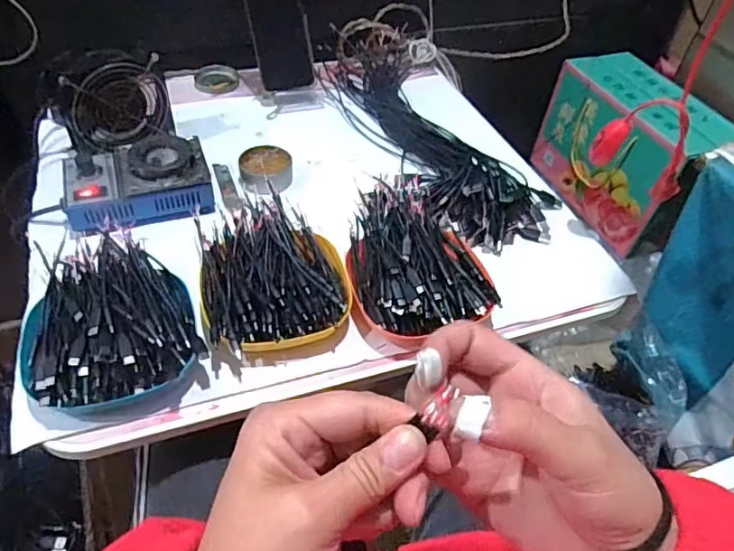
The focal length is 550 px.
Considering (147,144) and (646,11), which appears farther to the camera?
(646,11)

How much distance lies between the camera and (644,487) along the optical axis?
229 millimetres

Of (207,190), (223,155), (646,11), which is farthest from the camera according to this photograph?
(646,11)

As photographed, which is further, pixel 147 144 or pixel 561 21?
pixel 561 21

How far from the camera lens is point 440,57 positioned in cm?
89.3

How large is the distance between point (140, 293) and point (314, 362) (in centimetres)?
16.6

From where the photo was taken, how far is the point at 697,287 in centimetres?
80.1

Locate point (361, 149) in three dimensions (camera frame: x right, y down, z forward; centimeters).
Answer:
(-0.7, -16.8, 73.0)

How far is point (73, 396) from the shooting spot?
1.396ft

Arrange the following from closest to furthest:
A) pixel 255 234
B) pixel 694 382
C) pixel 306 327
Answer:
pixel 306 327
pixel 255 234
pixel 694 382

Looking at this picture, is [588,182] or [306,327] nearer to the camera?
[306,327]

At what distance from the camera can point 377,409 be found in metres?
0.231

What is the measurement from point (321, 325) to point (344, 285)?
0.051 meters

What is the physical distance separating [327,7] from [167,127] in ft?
1.056

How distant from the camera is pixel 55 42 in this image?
2.359 feet

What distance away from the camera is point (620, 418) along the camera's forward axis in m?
0.836

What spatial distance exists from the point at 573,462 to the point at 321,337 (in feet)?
0.985

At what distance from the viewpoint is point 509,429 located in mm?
215

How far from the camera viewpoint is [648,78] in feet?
3.311

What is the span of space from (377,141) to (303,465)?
1.923 feet

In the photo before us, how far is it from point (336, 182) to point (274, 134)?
0.427ft

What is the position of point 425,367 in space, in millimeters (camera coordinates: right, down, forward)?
(26, 40, 241)

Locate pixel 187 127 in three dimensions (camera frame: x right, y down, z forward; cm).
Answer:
(-24.2, -19.9, 73.6)
